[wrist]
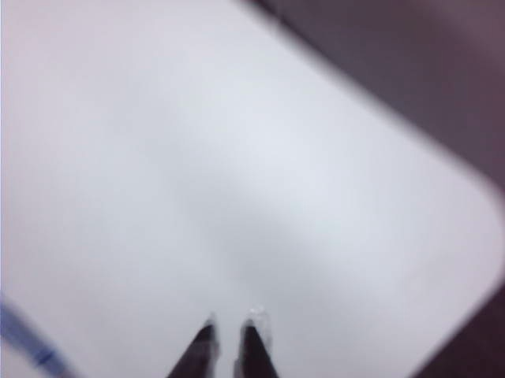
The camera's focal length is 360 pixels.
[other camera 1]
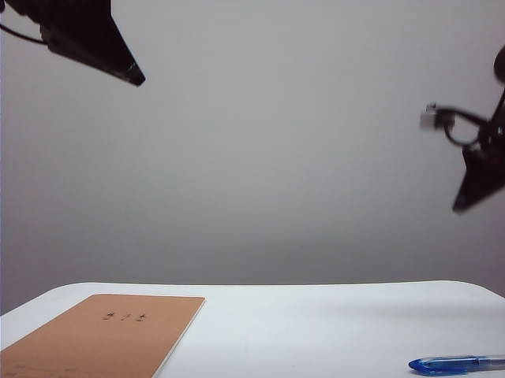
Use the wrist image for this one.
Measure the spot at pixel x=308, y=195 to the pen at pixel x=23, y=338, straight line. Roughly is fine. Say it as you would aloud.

eight inches

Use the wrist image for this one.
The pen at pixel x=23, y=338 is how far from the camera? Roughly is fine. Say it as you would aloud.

nine inches

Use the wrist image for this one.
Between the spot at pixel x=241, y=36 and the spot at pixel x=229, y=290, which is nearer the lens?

the spot at pixel x=229, y=290

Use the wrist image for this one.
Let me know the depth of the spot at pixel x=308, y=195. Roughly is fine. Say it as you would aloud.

ten inches

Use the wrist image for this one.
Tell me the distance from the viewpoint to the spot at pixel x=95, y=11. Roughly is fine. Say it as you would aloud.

eleven inches

